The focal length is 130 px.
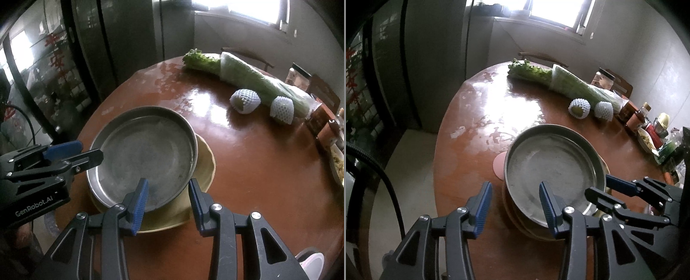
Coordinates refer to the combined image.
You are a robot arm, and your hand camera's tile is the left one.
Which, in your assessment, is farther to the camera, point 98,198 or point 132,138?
point 132,138

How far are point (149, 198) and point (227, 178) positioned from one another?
11.5 cm

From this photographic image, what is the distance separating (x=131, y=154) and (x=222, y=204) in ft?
0.45

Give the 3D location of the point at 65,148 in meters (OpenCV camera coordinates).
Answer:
(-0.132, 0.001, 0.130)

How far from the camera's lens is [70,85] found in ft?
3.71

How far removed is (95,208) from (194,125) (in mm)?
212

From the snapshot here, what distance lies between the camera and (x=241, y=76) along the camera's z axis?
263mm

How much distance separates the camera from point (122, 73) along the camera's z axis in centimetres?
92.7

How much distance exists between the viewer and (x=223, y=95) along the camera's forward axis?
0.29 m

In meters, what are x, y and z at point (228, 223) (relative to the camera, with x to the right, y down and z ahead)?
(0.034, 0.044, 0.062)

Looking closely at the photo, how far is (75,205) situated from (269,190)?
1.010ft

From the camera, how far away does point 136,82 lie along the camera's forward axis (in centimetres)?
33.1

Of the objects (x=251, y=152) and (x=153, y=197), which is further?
(x=251, y=152)

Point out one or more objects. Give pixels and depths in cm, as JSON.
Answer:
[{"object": "round table", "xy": [257, 172], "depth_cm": 17.8}]

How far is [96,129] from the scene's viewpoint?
23.7cm

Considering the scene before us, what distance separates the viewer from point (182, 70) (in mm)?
369

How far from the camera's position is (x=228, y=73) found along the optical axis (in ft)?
0.92

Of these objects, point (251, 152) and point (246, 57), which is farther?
point (246, 57)
